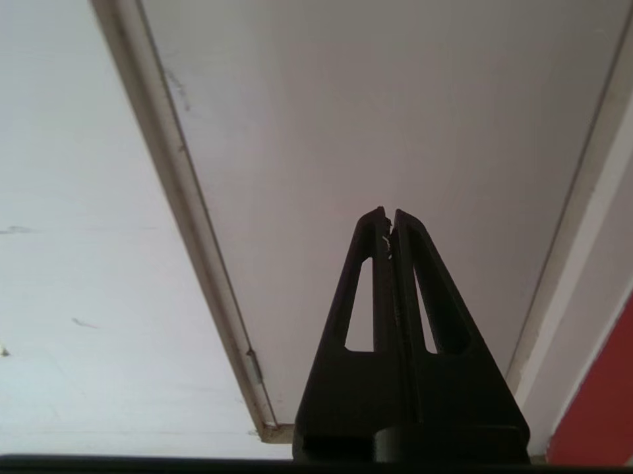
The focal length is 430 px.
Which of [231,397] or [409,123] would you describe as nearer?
[409,123]

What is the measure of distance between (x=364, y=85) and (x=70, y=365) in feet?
2.50

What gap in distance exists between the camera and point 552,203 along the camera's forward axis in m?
0.56

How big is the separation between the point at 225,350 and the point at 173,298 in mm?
149

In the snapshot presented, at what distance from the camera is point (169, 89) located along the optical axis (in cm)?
49.9

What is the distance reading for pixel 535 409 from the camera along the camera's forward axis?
844mm

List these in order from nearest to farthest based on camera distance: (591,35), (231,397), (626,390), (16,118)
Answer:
(591,35), (16,118), (626,390), (231,397)

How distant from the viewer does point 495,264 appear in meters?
0.64

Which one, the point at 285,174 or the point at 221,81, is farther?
the point at 285,174

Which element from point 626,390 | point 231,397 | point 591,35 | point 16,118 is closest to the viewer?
point 591,35

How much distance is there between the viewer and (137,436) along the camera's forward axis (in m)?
1.03

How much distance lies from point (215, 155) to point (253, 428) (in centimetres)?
68.7

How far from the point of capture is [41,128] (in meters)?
0.52

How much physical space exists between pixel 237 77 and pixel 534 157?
37.4 centimetres

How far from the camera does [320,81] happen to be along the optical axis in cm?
47.9

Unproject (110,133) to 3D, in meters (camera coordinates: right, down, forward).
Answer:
(-0.236, -0.120, 0.510)

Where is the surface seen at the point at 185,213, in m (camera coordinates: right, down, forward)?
(-0.180, -0.033, 0.607)

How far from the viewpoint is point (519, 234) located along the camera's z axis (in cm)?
59.7

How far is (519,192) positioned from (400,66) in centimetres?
24.0

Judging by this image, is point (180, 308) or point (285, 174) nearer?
point (285, 174)

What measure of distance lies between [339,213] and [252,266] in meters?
0.17

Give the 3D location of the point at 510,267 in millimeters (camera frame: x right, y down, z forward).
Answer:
(303, 47, 641)

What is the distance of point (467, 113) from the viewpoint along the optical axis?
0.49m
